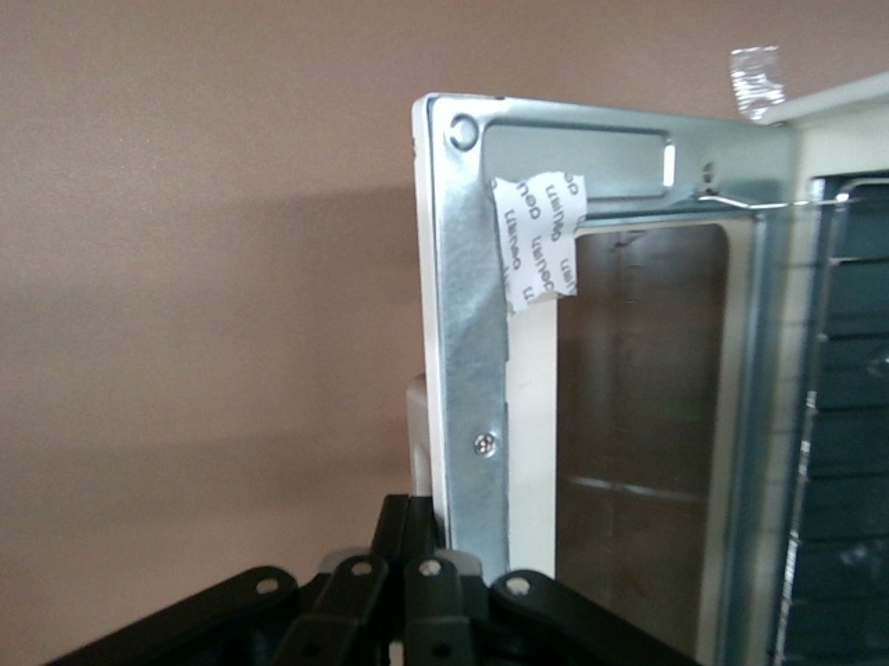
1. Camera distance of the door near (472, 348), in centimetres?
About 13.0 cm from the camera.
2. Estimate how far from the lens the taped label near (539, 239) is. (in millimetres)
I'd say 132 mm.
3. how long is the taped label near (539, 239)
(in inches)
I'd say 1.2 in.
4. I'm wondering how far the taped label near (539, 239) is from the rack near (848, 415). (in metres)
That's roughly 0.128 m.
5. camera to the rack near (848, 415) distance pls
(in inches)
About 6.9 in from the camera.
